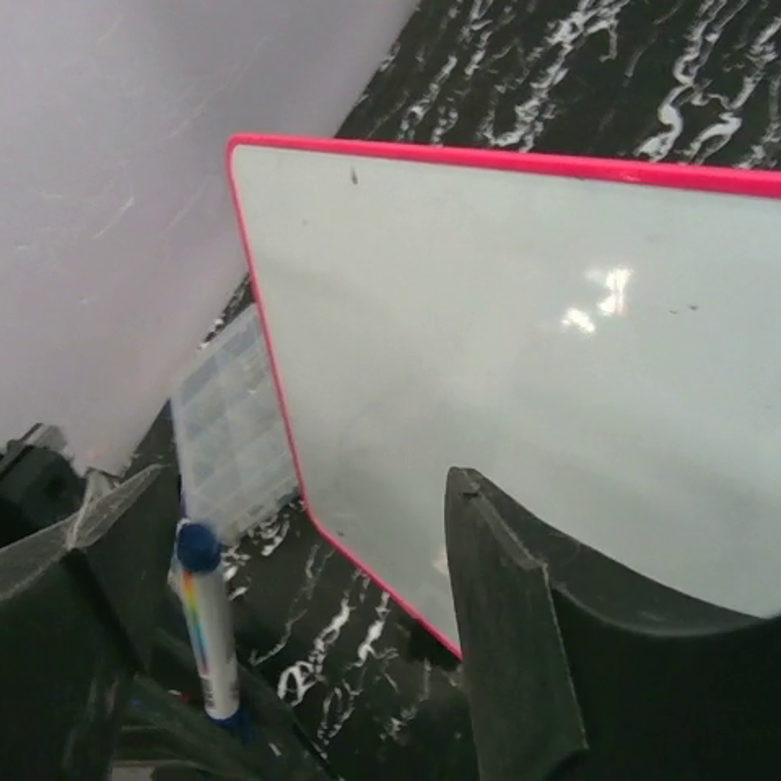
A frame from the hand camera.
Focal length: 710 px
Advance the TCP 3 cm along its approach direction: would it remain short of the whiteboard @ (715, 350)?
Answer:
Yes
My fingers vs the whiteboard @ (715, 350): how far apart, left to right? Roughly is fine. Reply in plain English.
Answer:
About 11 cm right, I think.
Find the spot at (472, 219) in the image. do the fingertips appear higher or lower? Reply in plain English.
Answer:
The fingertips are lower in the image.
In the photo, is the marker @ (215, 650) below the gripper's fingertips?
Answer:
Yes.
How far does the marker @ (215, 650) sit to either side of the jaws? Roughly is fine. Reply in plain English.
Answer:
Something like 3 cm left.
